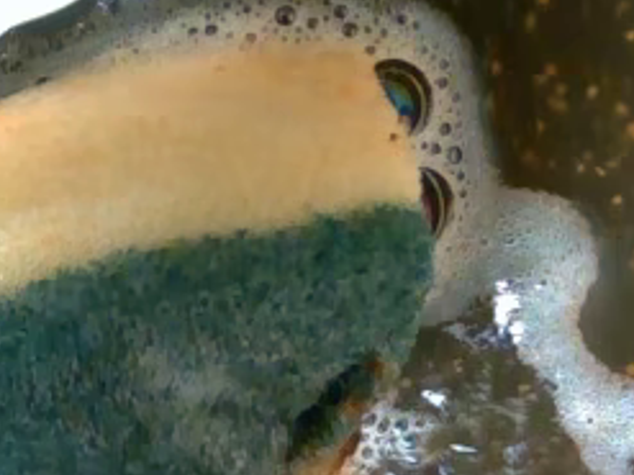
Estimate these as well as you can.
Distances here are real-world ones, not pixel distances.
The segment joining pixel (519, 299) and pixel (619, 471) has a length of 30 millimetres.
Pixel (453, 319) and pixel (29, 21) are 58 millimetres apart.
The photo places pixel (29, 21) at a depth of 85 millimetres.
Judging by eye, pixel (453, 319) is 100 millimetres from the camera.
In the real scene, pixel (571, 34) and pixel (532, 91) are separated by 7 millimetres, point to point.
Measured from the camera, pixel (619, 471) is 112 millimetres away.
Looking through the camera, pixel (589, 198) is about 96 millimetres away.
